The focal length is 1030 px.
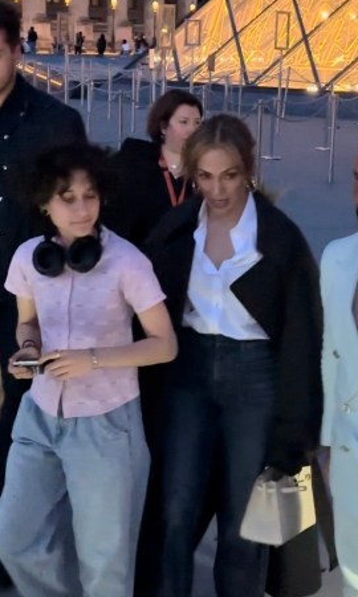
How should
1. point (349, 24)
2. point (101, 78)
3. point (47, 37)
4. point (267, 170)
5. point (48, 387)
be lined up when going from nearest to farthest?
point (48, 387), point (267, 170), point (349, 24), point (101, 78), point (47, 37)

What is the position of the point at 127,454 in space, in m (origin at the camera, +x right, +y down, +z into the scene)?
(-0.12, 0.37, 2.41)

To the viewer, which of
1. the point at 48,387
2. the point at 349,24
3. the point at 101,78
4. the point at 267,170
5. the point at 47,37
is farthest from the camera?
the point at 47,37

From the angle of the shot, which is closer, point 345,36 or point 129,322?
point 129,322

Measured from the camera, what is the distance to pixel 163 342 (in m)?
2.36

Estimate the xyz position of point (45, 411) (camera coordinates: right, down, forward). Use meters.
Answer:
(-0.31, 0.26, 2.41)

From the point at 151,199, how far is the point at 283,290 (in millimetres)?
955

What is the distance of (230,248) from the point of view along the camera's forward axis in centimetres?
249

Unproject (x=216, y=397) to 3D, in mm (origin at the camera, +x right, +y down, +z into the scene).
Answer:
(92, 240, 2480)

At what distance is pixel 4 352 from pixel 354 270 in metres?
1.31

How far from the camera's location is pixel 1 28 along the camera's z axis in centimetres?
281

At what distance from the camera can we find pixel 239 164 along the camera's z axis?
2.41 metres

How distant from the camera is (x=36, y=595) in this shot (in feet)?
8.52

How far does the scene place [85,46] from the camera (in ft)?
144

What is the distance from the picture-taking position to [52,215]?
235 cm

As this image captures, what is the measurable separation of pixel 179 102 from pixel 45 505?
1.52 meters

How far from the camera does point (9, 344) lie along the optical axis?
3.13m

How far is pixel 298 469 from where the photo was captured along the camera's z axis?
243 cm

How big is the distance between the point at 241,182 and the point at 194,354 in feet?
1.43

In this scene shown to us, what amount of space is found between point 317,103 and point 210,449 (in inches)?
539

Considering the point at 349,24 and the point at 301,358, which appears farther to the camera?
the point at 349,24

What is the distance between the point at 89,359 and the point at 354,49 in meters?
14.2

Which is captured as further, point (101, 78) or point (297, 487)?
point (101, 78)
